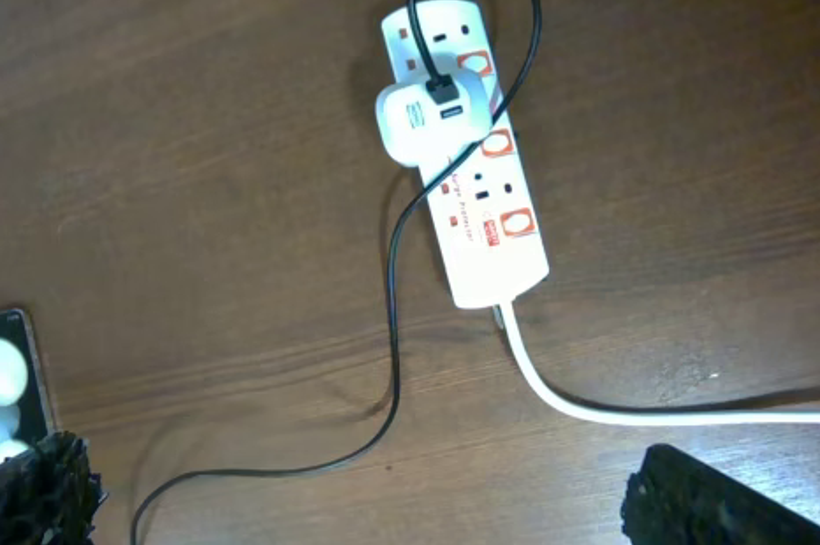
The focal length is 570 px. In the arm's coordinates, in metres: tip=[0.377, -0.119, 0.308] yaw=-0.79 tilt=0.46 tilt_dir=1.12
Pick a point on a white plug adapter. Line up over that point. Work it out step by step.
White plug adapter: pixel (430, 129)
Going straight down, the gripper lands at: (443, 309)
Error right in the image ≈ -0.005 m
Error up in the image ≈ 0.117 m
Image right, in the arm's axes = (cos(yaw), sin(yaw)) = (cos(-0.79), sin(-0.79)) = (0.704, -0.710)
Image up, in the arm's axes = (-sin(yaw), cos(yaw)) = (0.710, 0.704)
Move = error right · image right + error up · image up = -0.005 · (0.704, -0.710) + 0.117 · (0.710, 0.704) = (0.080, 0.086) m
Goal = tip + move = (0.377, -0.119) + (0.080, 0.086) = (0.457, -0.033) m
Distance to move = √(0.080² + 0.086²) = 0.117 m
Lined up before moving (within 0.02 m)? 0.117 ≥ 0.02, so no
